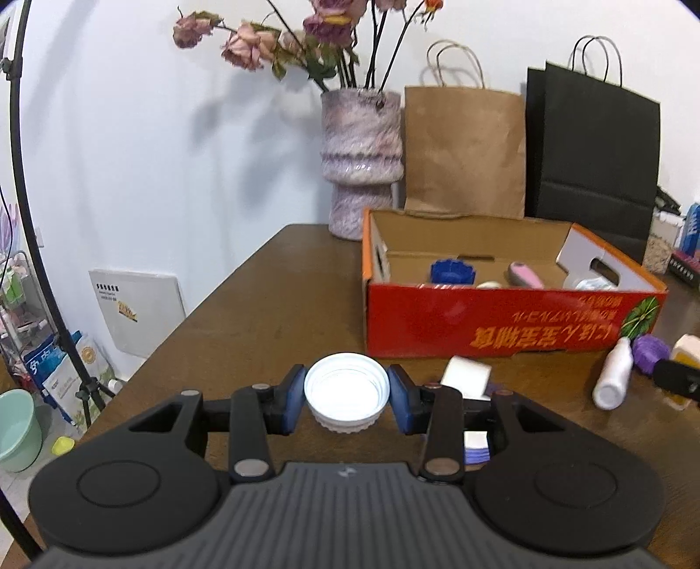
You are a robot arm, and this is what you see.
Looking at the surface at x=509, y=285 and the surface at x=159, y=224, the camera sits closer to the surface at x=509, y=285.
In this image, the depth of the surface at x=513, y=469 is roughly 5 cm.
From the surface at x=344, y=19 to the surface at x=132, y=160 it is 65 cm.
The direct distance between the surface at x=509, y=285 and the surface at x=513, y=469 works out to 38 cm.
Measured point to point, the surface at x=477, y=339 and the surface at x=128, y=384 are 30 cm apart.
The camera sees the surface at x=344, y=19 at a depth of 30 cm.
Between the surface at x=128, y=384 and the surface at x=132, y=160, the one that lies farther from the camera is the surface at x=132, y=160.
